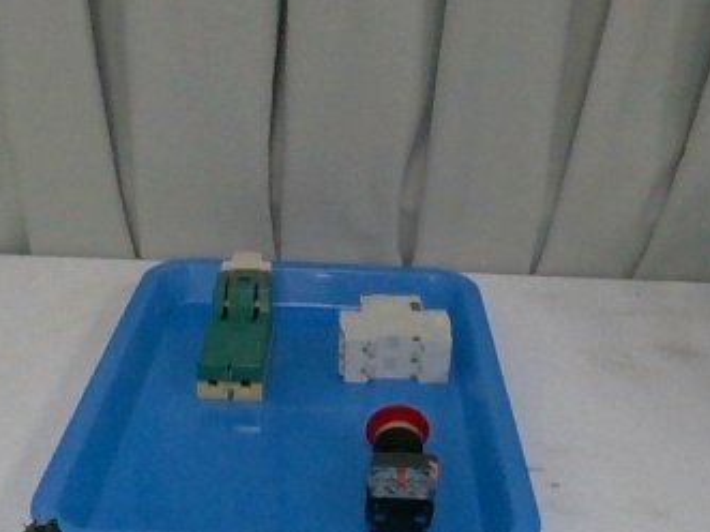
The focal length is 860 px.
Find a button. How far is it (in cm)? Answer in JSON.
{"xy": [400, 466], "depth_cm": 47.6}
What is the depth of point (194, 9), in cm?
61.6
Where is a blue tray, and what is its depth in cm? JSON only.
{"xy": [155, 473], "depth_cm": 51.4}
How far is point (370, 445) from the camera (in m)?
0.544
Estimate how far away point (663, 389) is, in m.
0.612
